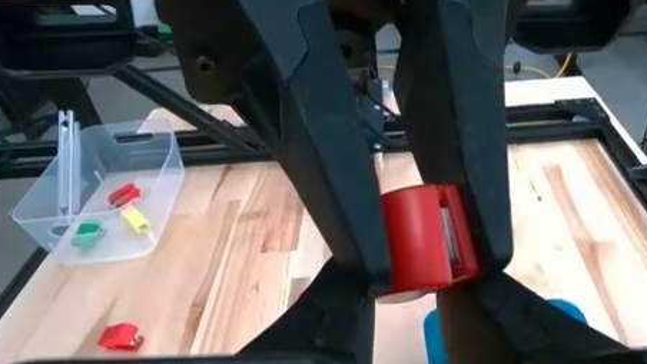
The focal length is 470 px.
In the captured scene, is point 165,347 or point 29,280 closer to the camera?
point 165,347

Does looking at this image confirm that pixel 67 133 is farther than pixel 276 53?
Yes

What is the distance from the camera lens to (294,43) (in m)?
0.09

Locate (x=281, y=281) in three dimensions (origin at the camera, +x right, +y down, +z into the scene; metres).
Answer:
(-0.044, 0.108, 0.512)

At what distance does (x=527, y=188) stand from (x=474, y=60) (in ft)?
1.73

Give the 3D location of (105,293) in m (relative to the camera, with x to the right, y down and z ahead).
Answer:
(-0.241, 0.123, 0.541)

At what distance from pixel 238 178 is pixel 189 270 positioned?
0.17m

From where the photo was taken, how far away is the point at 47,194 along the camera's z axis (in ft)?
1.98

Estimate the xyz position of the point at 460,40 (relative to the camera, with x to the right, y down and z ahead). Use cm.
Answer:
(2.7, -2.8, 9.0)

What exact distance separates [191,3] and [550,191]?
551 millimetres

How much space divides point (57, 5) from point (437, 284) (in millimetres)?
112

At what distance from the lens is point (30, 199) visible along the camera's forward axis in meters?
0.57

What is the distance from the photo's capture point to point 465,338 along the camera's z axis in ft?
0.26

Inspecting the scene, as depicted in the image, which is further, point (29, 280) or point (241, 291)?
point (29, 280)

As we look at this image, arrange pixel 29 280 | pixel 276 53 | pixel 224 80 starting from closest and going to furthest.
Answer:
pixel 276 53 → pixel 224 80 → pixel 29 280

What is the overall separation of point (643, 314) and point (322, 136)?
46.1 cm

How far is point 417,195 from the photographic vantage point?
0.08 m

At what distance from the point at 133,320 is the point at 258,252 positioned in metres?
0.14

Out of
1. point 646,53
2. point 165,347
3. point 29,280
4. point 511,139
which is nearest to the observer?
point 165,347

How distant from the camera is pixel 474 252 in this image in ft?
0.26

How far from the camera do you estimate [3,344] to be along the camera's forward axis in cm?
50.6

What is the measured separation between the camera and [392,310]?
0.46 meters

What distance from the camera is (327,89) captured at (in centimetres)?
8.3
